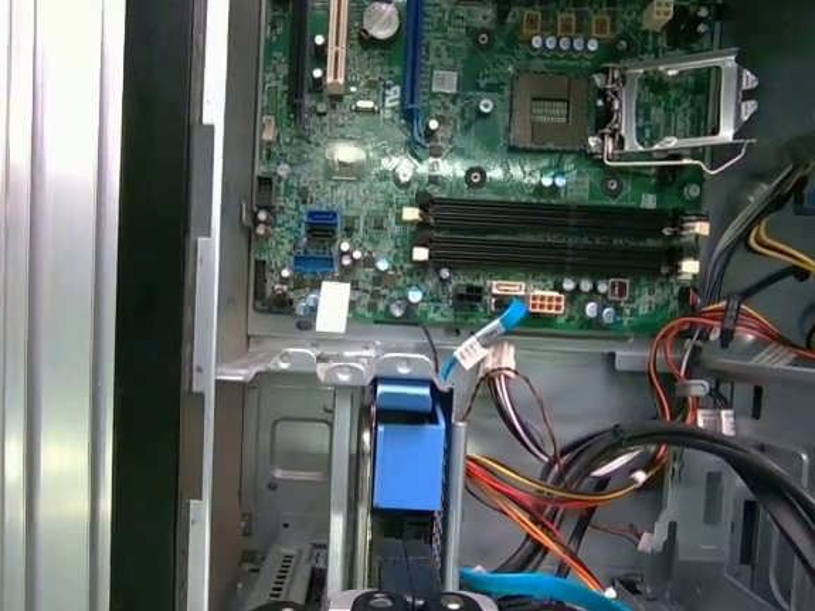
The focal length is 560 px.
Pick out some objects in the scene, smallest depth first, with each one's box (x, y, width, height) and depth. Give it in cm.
- black cable bundle: [496, 421, 319, 160]; 21.3 cm
- orange and red wires: [471, 473, 133, 118]; 26.4 cm
- orange and red wires: [648, 302, 167, 120]; 26.9 cm
- metal CPU socket bracket: [588, 50, 170, 124]; 29.5 cm
- black RAM slot: [427, 198, 253, 40]; 29.8 cm
- black RAM slot: [288, 0, 22, 116]; 29.9 cm
- black RAM slot: [429, 234, 253, 40]; 30.0 cm
- green motherboard: [252, 0, 465, 335]; 30.4 cm

